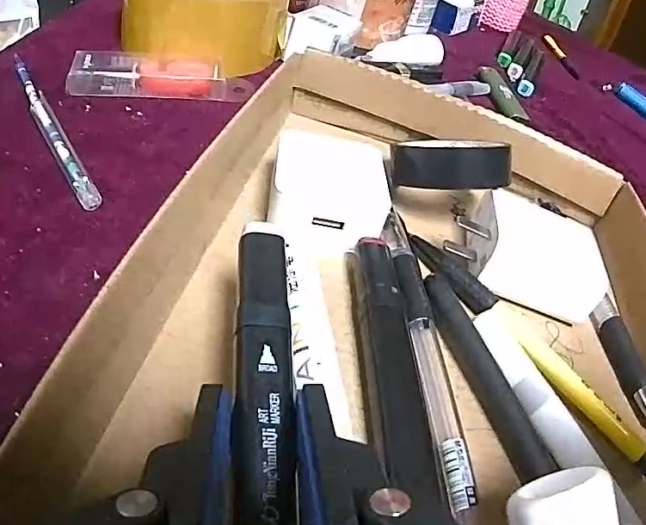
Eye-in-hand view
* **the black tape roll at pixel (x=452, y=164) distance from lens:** 22.1 cm
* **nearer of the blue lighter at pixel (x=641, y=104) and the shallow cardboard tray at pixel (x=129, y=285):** the shallow cardboard tray
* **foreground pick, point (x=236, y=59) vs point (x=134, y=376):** point (x=134, y=376)
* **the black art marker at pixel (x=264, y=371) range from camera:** 12.3 cm
